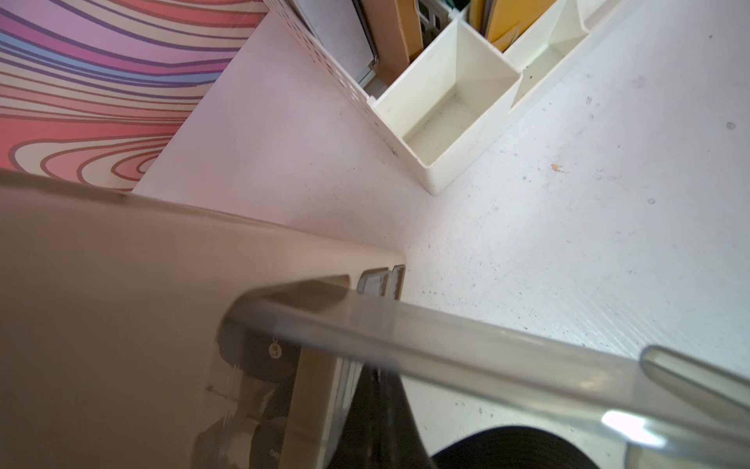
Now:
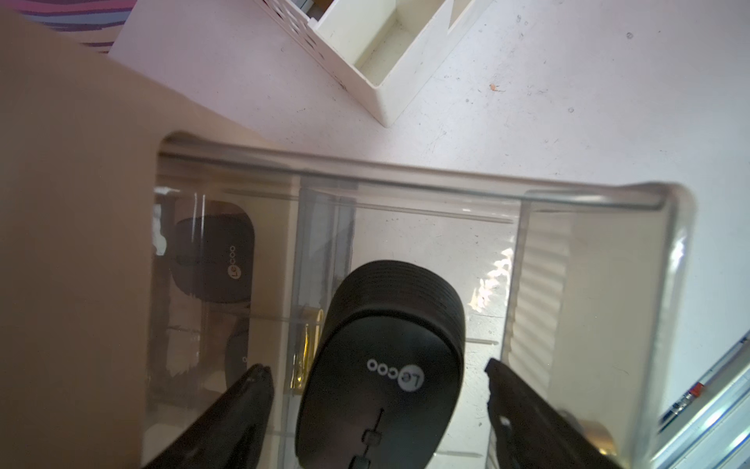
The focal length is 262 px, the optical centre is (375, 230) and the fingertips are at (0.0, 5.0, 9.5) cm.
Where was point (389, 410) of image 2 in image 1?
out of view
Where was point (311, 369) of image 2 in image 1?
out of view
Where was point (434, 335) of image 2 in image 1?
out of view
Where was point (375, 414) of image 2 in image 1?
out of view
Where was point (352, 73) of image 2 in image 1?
[405, 150]
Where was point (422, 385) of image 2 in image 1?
out of view
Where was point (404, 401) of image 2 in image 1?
out of view
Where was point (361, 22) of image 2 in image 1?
[419, 99]
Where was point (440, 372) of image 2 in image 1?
out of view
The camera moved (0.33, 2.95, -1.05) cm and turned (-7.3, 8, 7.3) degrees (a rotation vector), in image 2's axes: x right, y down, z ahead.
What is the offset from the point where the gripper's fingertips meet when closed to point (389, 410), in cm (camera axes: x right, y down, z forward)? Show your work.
In image 1: out of view, so can't triangulate
Estimated depth ≈ 9.8 cm
Right of the camera ≈ 0.5 cm
Down from the camera ≈ 6.3 cm
From the fingertips = (right, down, depth) − fingertips = (0.5, 6.3, 9.8) − (0.0, 5.0, 9.5) = (0.5, 1.3, 0.3) cm
Between the fingers? maybe
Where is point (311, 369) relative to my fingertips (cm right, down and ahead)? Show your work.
In image 1: out of view, so can't triangulate
Estimated depth ≈ 10.1 cm
Right of the camera ≈ -2.5 cm
Down from the camera ≈ 5.0 cm
From the fingertips = (right, down, depth) − fingertips = (-2.5, 5.0, 10.1) − (0.0, 5.0, 9.5) = (-2.5, 0.0, 0.6) cm
Between the fingers? maybe
